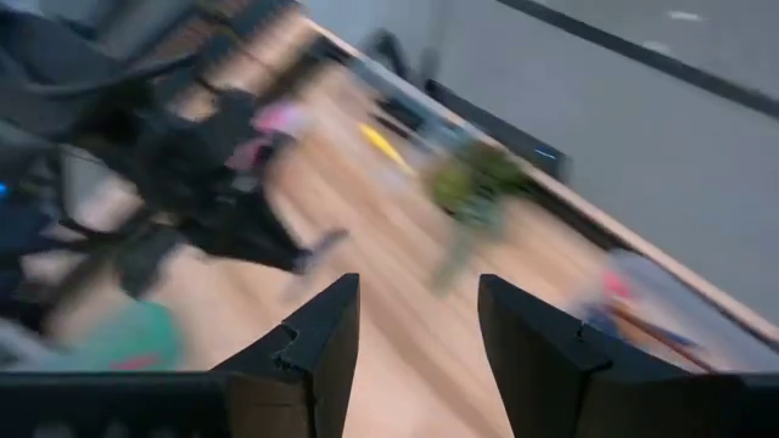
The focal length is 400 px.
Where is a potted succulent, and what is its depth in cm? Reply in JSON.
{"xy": [477, 177], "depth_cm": 48.7}
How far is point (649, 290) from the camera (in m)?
0.456
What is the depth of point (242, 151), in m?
0.305
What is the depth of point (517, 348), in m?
0.082
